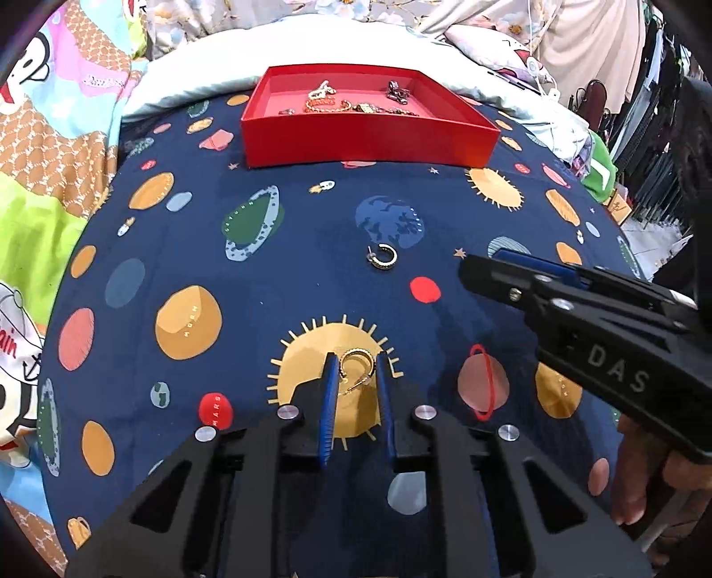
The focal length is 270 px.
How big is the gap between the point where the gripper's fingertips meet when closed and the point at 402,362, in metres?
0.027

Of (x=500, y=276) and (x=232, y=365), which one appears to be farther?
(x=232, y=365)

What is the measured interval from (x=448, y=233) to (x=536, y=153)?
0.992 feet

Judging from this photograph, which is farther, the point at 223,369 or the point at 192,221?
the point at 192,221

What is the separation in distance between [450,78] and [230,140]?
0.428 m

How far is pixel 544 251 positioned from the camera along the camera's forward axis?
0.658 ft

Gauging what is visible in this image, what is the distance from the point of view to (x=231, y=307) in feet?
0.480

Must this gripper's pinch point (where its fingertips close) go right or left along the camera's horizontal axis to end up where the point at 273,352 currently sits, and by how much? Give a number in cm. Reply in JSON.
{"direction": "left", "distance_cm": 4.3}

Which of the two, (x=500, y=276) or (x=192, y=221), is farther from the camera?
(x=192, y=221)

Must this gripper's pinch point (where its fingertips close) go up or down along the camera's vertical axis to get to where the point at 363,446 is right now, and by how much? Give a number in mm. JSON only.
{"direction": "down", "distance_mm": 40}

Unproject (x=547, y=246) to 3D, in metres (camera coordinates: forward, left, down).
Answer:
(0.205, -0.176, -0.040)

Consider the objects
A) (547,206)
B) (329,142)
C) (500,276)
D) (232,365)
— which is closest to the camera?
(500,276)

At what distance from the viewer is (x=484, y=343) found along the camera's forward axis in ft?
0.494

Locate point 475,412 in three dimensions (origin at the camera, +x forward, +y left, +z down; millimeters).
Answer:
(128, -65, 67)

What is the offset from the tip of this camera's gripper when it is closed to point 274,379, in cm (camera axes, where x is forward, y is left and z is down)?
(-0.2, 4.1, 1.1)

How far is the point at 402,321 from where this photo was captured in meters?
0.154

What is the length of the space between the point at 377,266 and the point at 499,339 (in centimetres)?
9.1

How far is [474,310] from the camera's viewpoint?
162mm

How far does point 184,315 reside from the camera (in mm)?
139

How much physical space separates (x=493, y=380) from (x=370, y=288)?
0.092 metres

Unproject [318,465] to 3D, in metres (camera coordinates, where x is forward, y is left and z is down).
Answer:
(0.063, 0.010, 0.048)

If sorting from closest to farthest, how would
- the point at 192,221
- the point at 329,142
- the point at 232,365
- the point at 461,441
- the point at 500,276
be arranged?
the point at 461,441 < the point at 500,276 < the point at 232,365 < the point at 192,221 < the point at 329,142

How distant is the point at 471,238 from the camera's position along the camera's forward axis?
0.642 feet

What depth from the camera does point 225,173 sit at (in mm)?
211

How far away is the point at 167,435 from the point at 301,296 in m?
0.112

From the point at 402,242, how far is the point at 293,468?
15.5 cm

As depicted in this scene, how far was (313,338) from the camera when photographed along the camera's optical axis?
0.469ft
